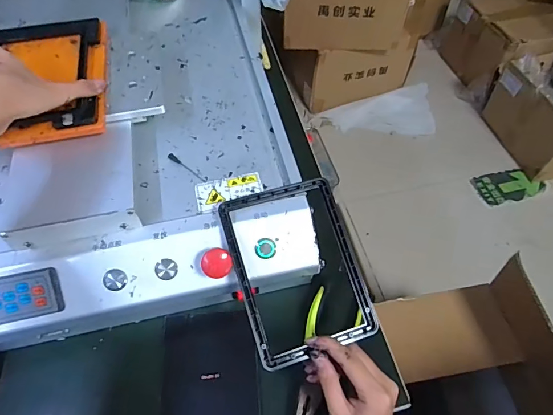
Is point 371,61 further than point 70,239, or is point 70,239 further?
point 371,61

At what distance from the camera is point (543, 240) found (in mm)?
1322

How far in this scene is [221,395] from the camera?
41.3 centimetres

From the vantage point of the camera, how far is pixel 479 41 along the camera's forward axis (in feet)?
5.704

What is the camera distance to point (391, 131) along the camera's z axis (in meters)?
1.732

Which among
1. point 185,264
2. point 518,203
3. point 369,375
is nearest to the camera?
point 369,375

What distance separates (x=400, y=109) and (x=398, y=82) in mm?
118

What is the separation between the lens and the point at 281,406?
411mm

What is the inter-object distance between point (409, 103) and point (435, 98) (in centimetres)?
12.8

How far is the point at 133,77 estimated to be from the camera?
467 millimetres

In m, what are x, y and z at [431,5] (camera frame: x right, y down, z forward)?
(0.750, -0.976, 1.923)

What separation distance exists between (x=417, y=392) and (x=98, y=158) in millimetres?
753

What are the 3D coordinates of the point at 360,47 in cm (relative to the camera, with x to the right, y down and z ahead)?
(32.2, -62.0, 153.7)

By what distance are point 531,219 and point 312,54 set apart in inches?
40.44

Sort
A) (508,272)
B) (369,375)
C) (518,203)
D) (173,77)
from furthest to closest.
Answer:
1. (518,203)
2. (508,272)
3. (173,77)
4. (369,375)

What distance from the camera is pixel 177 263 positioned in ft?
1.298

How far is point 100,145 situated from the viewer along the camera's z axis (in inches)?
16.36

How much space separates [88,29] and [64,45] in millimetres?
36

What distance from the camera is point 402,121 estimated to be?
5.758ft

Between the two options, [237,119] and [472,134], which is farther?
[472,134]

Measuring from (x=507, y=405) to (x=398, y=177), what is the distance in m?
1.054

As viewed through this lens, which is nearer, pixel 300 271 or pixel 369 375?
pixel 369 375

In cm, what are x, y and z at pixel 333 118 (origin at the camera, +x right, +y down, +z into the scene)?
(25.1, -38.8, 174.4)
